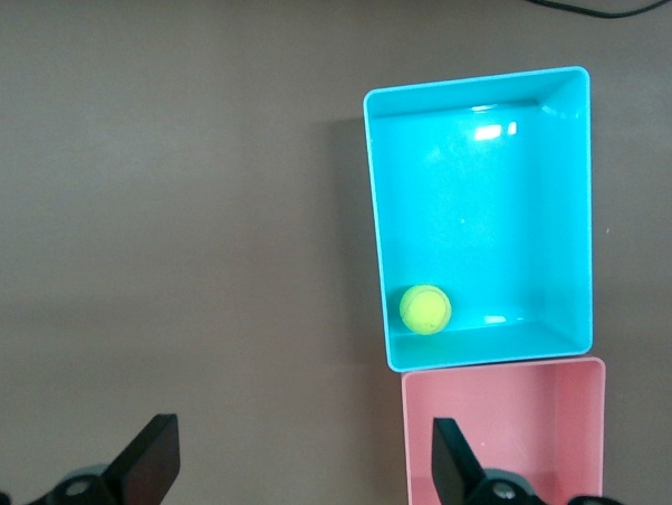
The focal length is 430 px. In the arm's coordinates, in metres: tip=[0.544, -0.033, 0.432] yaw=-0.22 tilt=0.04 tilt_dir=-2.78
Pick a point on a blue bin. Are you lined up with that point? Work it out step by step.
Blue bin: at (478, 350)
Going straight down, the gripper lands at: (337, 269)
Offset right in the picture ≈ 0.176 m
Offset up in the picture ≈ -0.093 m
Picture right, in the arm's axes = (cos(yaw), sin(yaw)) = (cos(-0.22), sin(-0.22)) = (0.976, -0.218)
Picture up, in the arm's axes = (-sin(yaw), cos(yaw)) = (0.218, 0.976)
Move = offset right * picture right + offset up * picture up = 0.176 * (0.976, -0.218) + (-0.093) * (0.218, 0.976) = (0.152, -0.129) m
New position = tip + move = (0.544, -0.033) + (0.152, -0.129) = (0.696, -0.162) m
Length of the move = sqrt(0.152^2 + (-0.129)^2) = 0.199 m
Lined up (within 0.02 m)? 0.199 >= 0.02, so no
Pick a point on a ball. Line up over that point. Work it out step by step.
Ball: at (424, 308)
Going straight down, the gripper lands at: (337, 269)
Offset right in the picture ≈ 0.108 m
Offset up in the picture ≈ -0.040 m
Picture right, in the arm's axes = (cos(yaw), sin(yaw)) = (cos(-0.22), sin(-0.22)) = (0.976, -0.218)
Picture up, in the arm's axes = (-sin(yaw), cos(yaw)) = (0.218, 0.976)
Move = offset right * picture right + offset up * picture up = 0.108 * (0.976, -0.218) + (-0.040) * (0.218, 0.976) = (0.097, -0.063) m
New position = tip + move = (0.544, -0.033) + (0.097, -0.063) = (0.641, -0.096) m
Length of the move = sqrt(0.097^2 + (-0.063)^2) = 0.116 m
Lined up before the move (within 0.02 m)? 0.116 >= 0.02, so no
